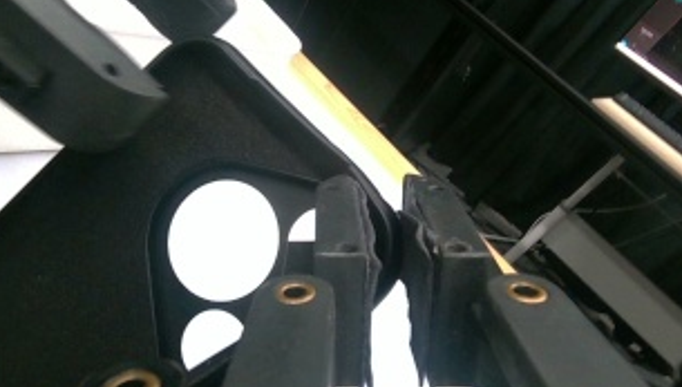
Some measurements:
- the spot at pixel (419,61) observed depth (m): 1.56
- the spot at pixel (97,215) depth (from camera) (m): 0.10
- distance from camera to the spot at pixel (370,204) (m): 0.10
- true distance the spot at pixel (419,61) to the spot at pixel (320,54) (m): 0.32
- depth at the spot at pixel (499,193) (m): 2.15
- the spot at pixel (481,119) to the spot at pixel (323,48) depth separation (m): 0.53
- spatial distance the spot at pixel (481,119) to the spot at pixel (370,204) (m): 2.12
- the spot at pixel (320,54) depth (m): 1.60
